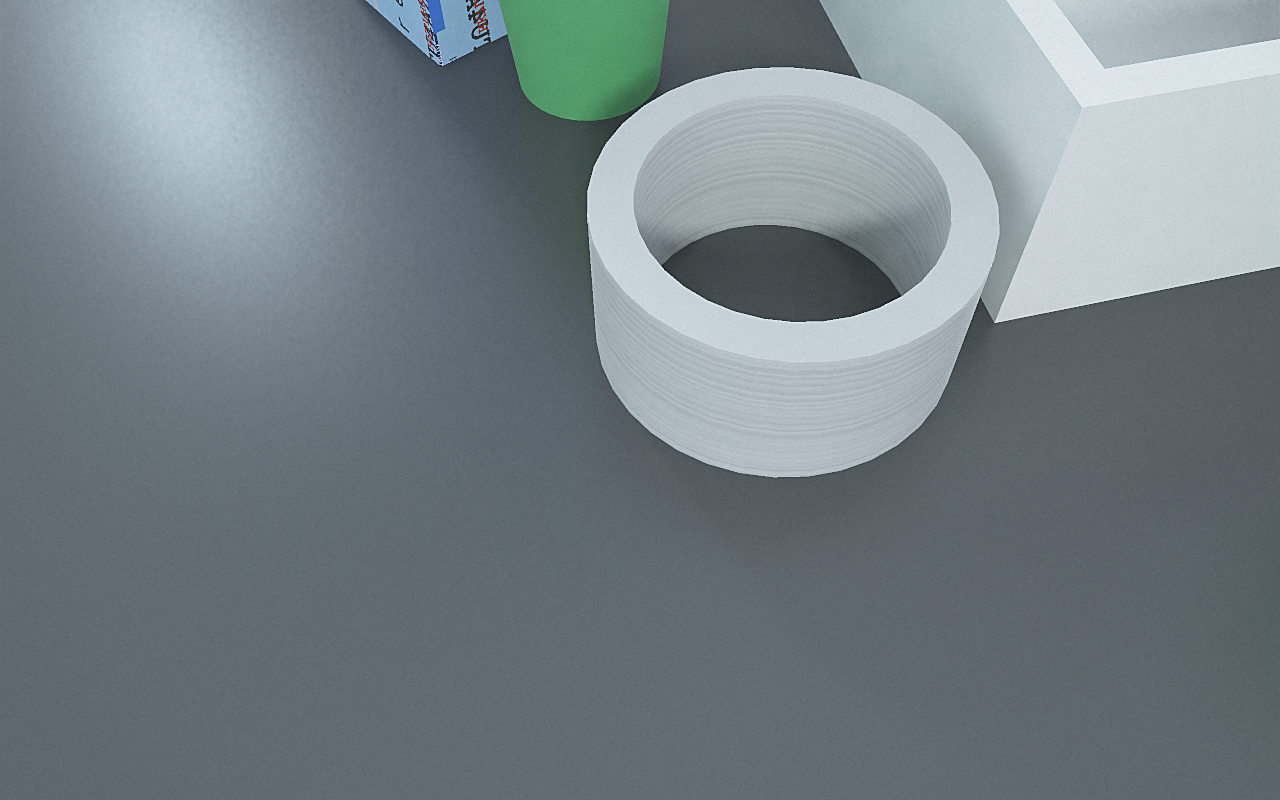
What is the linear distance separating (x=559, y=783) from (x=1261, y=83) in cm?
22.0

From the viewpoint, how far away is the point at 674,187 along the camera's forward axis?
0.961ft

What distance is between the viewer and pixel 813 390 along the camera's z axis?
0.789 ft

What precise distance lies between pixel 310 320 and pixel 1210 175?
238 millimetres

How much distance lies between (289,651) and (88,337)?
0.117 m

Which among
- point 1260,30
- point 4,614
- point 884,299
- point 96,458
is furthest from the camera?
point 1260,30

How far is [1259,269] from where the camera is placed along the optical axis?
30.8 centimetres

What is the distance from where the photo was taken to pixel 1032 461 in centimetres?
27.3

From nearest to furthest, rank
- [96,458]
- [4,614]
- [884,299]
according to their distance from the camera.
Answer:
[4,614], [96,458], [884,299]

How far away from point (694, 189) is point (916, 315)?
0.086 m

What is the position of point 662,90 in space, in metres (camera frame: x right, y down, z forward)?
(0.007, -0.102, 0.356)

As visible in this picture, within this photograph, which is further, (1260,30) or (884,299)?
(1260,30)

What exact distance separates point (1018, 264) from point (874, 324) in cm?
6.5

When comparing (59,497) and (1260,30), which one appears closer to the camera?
(59,497)

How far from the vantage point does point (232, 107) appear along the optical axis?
0.354 metres

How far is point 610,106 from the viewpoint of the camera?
34.4 centimetres

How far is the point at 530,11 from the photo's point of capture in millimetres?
315

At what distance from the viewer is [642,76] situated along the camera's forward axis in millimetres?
342

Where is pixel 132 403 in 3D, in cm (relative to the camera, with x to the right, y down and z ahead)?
(-13.5, 0.1, 28.7)

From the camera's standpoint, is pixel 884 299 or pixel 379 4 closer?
pixel 884 299

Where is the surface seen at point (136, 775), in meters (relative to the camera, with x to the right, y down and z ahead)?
(-0.108, 0.080, 0.231)

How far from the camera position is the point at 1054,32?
0.827 ft

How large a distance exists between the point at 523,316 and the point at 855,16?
15.4 cm
